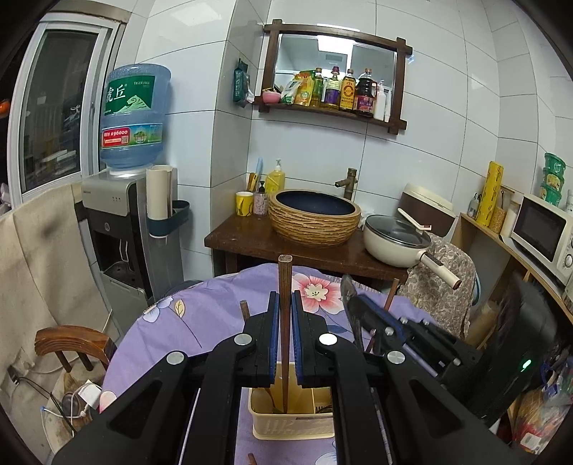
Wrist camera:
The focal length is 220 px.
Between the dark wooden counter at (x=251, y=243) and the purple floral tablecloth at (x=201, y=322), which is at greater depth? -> dark wooden counter
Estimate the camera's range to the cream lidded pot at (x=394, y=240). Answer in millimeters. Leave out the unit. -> 695
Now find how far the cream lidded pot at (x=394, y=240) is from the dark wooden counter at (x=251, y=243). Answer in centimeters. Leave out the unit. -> 51.8
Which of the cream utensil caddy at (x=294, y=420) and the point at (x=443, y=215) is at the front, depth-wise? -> cream utensil caddy at (x=294, y=420)
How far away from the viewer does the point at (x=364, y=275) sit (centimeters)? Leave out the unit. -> 75.6
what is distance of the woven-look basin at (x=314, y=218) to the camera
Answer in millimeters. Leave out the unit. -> 741
